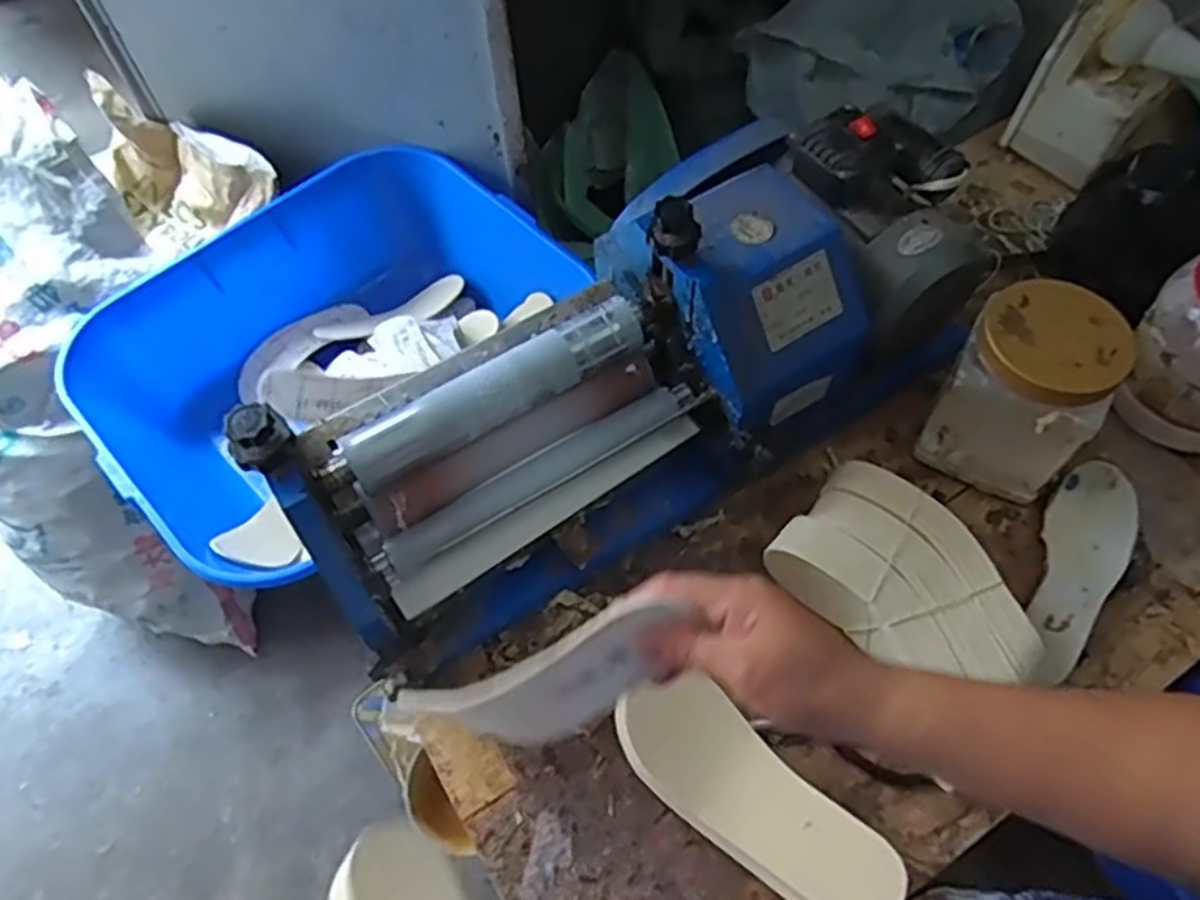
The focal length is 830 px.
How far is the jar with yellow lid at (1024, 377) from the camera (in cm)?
74.2
